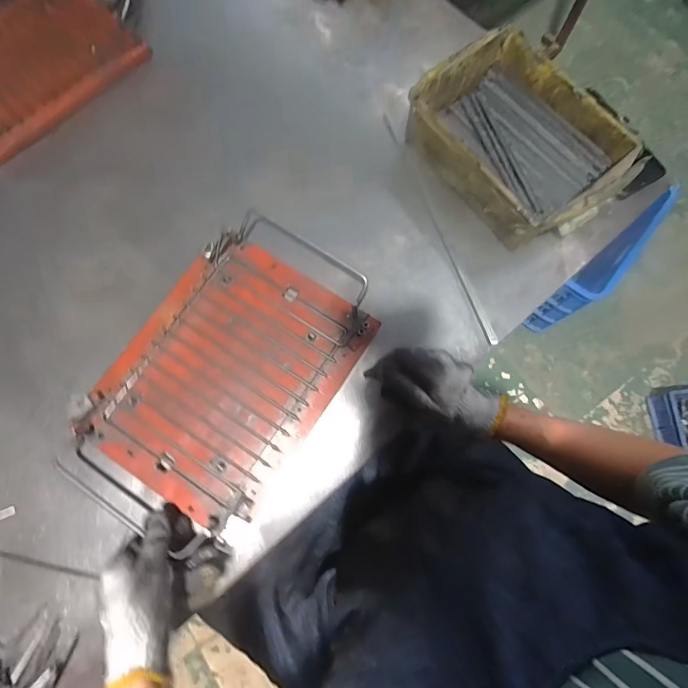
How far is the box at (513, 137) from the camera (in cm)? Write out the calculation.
Endpoints: (441, 62), (589, 219)
Physical span: about 28.0 cm
Span in the image = sqrt((589 - 441)^2 + (219 - 62)^2) = 216 px
Focal length: about 390 px
Distance from the camera = focal length * physical span / span in the image = 390 * 28.0 / 216 = 50.6 cm
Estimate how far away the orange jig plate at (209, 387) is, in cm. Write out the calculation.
Endpoints: (301, 272), (138, 503)
Physical span: about 33.5 cm
Span in the image = sqrt((301 - 138)^2 + (503 - 272)^2) = 283 px
Distance from the camera = focal length * physical span / span in the image = 390 * 33.5 / 283 = 46.2 cm
